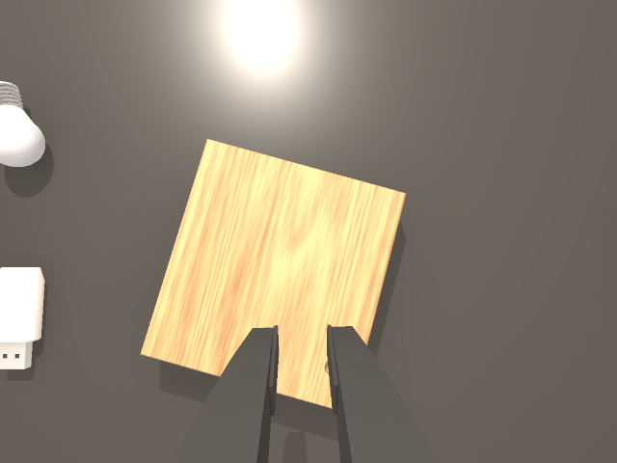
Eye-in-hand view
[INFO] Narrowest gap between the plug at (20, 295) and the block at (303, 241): 5.3 cm
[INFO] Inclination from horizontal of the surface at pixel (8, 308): 0 degrees
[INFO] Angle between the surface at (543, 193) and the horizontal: 0 degrees
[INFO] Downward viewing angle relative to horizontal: 85 degrees
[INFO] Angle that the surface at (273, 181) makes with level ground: 0 degrees
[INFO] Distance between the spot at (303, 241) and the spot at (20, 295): 12.6 cm
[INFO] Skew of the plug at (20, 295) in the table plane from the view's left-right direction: 90 degrees
